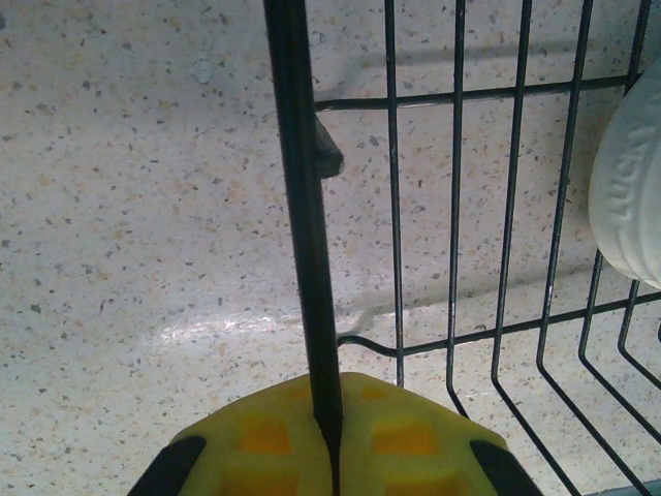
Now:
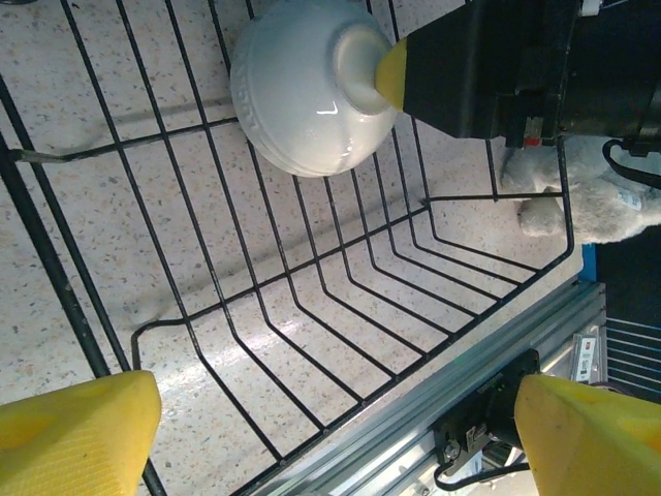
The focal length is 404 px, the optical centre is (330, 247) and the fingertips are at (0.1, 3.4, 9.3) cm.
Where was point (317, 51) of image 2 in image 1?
out of view
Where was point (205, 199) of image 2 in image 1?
[475, 191]
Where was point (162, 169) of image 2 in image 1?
[438, 139]
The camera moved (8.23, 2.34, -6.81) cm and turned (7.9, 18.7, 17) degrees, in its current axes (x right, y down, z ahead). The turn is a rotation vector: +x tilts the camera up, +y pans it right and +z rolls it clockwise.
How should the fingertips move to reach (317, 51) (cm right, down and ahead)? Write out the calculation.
In image 1: out of view, so can't triangulate
Depth: about 21.2 cm
Right of the camera = (x - centre x) * depth / focal length = (317 - 330) * 21.2 / 404 = -0.7 cm
Down from the camera = (y - centre y) * depth / focal length = (51 - 247) * 21.2 / 404 = -10.3 cm
Offset = (right, down, depth) - fingertips = (-0.7, -10.3, 21.2) - (0.1, 3.4, 9.3) = (-0.8, -13.7, 11.9) cm
Between the fingers? no
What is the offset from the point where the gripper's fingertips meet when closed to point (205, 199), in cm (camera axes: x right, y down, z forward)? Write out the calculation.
In image 1: (475, 191)
Lens distortion: small
Corrected for the turn = (475, 191) rotated by (-7.9, -18.7, -17) degrees = (325, 230)
Disparity in x = 325 - 205 = 120 px
Pixels from centre = 325 - 330 = -5 px
Depth = (focal length * move right - pixels from centre * move ahead) / disparity = (404 * 8.23 - (-5) * (-6.81)) / 120 = (3324.92 - 34.05) / 120 = 3290.87 / 120 = 27.4 cm
Right of the camera = (x - centre x) * depth / focal length = (205 - 330) * 27.4 / 404 = -8.5 cm
Down from the camera = (y - centre y) * depth / focal length = (199 - 247) * 27.4 / 404 = -3.3 cm
Offset = (right, down, depth) - fingertips = (-8.5, -3.3, 27.4) - (0.1, 3.4, 9.3) = (-8.6, -6.7, 18.1) cm
Between the fingers? no
